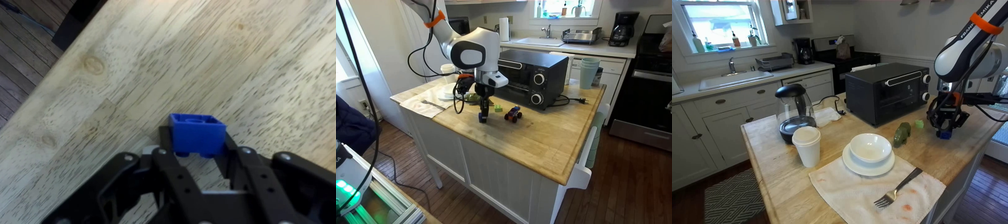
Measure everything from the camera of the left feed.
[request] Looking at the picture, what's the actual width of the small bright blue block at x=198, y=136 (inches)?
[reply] 1.3 in
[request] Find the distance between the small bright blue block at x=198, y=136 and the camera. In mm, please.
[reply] 138 mm
